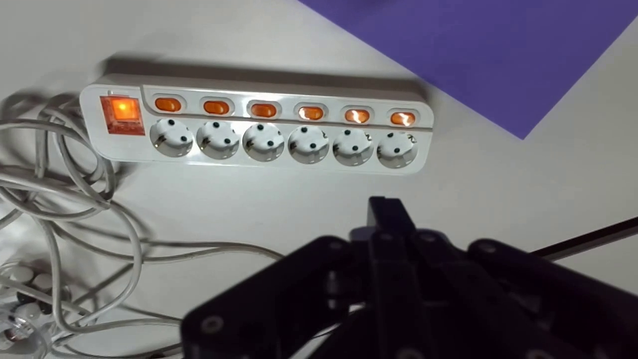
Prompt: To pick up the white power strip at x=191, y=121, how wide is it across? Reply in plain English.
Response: The true width of the white power strip at x=191, y=121 is 7.8 centimeters.

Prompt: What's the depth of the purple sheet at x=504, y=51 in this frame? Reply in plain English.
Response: The purple sheet sits 33.7 centimeters from the camera.

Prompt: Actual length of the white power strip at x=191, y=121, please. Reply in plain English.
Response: The object referred to as the white power strip at x=191, y=121 is roughly 31.1 centimeters long.

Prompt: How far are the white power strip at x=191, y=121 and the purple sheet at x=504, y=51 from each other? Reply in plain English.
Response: The distance of the white power strip at x=191, y=121 from the purple sheet at x=504, y=51 is about 29.3 centimeters.

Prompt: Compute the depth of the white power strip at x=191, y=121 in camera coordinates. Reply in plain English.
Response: The distance between the lens and the white power strip at x=191, y=121 is 32.9 centimeters.

